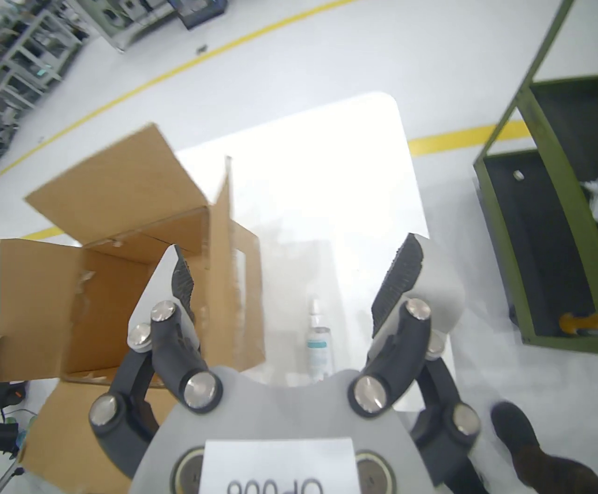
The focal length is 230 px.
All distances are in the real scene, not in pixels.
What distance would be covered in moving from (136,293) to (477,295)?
110.9 cm

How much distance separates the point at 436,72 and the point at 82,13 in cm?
384.8

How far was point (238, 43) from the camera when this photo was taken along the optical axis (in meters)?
1.807

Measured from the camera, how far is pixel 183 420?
5.5cm

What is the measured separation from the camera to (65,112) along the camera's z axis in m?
2.749

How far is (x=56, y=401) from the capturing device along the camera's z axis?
305mm

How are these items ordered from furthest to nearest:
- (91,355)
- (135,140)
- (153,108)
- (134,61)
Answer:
(134,61) > (153,108) > (91,355) > (135,140)

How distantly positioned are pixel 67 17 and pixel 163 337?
647.1 cm

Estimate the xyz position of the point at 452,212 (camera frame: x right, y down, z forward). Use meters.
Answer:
(0.724, -0.133, 0.937)

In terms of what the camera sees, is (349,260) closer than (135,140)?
No

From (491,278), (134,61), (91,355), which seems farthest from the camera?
(134,61)

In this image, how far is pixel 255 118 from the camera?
1.484 m

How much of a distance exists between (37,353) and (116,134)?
2.404 meters

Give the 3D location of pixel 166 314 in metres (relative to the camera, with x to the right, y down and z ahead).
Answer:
(-0.044, 0.026, 0.081)

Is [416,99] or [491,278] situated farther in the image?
[416,99]

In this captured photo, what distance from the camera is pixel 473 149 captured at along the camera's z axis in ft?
3.253

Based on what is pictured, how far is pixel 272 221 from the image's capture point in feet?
1.619

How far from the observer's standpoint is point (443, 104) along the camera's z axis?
1113 millimetres

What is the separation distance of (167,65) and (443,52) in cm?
235.8

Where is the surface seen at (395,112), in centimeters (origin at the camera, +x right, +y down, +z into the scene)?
(23.6, -28.0, 46.4)

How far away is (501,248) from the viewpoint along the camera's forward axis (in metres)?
0.723

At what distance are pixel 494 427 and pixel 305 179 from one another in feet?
3.319

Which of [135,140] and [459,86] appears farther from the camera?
[459,86]
